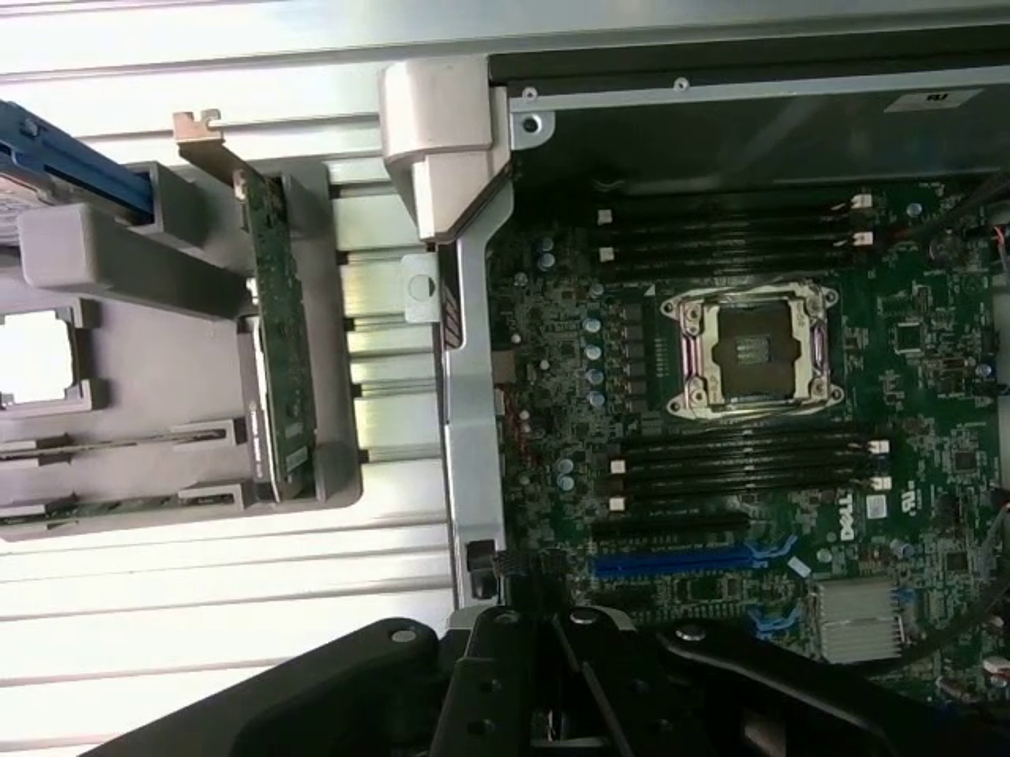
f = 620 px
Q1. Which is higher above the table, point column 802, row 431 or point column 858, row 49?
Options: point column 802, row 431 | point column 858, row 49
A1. point column 858, row 49

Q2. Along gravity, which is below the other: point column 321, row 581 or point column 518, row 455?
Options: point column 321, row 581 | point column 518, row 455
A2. point column 321, row 581

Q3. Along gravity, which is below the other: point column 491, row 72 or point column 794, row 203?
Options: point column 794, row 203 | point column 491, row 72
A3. point column 794, row 203

